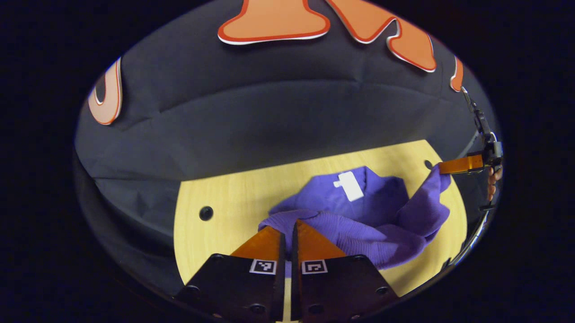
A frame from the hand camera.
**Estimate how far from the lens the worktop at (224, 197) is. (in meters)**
0.420 m.

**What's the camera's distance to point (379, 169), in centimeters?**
44.6 cm.

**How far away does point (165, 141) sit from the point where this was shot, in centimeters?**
25.1 cm.

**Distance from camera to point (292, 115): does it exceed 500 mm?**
No.

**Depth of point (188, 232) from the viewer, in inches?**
13.3 in.

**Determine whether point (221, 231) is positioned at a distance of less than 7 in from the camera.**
No.

